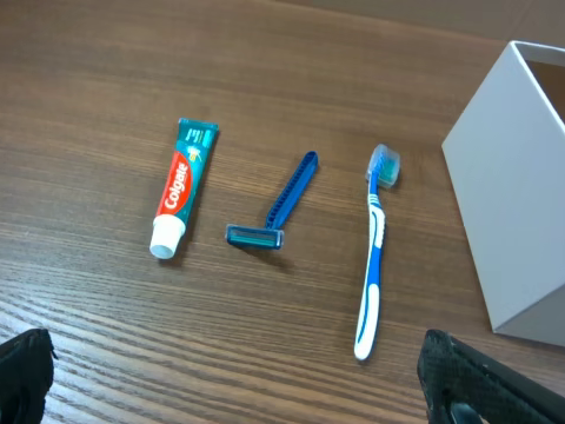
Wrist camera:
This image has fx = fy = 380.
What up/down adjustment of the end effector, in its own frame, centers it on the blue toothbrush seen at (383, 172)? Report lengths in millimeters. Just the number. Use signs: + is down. +36
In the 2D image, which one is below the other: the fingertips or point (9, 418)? Point (9, 418)
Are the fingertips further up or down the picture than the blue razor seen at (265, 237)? Down
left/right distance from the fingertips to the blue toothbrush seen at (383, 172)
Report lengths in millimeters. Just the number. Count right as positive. +118
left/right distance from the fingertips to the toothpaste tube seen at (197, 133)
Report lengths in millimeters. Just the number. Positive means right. -35
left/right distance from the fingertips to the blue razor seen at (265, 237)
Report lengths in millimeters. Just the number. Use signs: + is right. +18
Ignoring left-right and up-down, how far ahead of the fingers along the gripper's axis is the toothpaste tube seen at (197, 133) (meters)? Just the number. 0.247
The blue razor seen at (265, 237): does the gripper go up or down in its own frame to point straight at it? down
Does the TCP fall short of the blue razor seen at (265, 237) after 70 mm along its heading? Yes
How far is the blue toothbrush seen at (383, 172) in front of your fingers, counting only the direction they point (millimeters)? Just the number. 225
